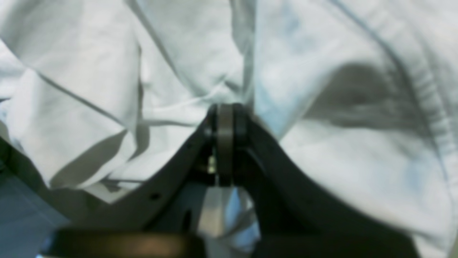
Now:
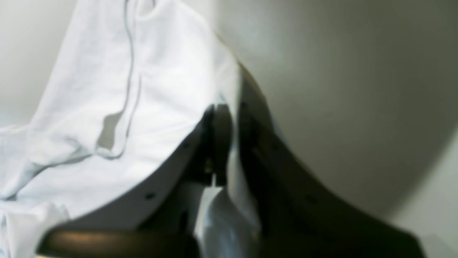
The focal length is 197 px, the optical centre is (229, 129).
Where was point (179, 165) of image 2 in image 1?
on the gripper
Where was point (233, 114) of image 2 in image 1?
moved
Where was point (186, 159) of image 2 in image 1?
on the gripper
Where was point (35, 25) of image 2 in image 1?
out of view
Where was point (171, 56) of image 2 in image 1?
out of view
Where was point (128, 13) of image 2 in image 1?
out of view
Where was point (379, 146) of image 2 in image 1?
out of view
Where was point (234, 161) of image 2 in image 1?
moved
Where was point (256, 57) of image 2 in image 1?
out of view
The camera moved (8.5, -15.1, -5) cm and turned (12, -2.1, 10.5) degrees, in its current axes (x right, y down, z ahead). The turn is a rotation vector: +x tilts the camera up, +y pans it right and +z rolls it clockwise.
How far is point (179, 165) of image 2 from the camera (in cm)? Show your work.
Match in image 1: it moves with the camera, so can't triangulate
Estimated depth ≈ 7.3 cm
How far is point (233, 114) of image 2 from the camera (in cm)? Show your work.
Match in image 1: it moved, so can't triangulate
Estimated depth ≈ 10.1 cm
